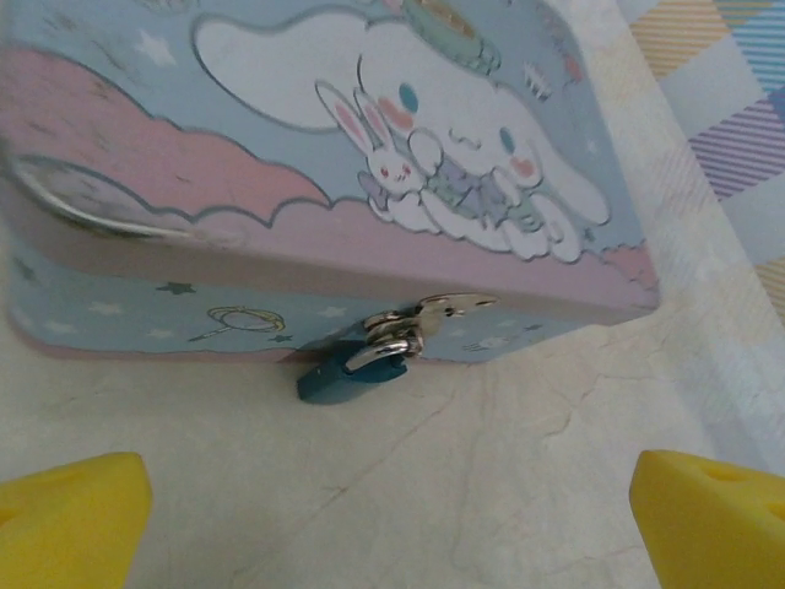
Q1. Cropping slivers off the image's upper edge, which object is lost sooner, the padlock at (350, 374) or the tin lid at (307, 111)?
A1. the tin lid

Q2. If someone wrongly assumed the tin lid at (307, 111) and the padlock at (350, 374) were equally far from the camera, would they overestimate or underestimate how big the tin lid at (307, 111) is compared with the padlock at (350, 374)?
A2. overestimate

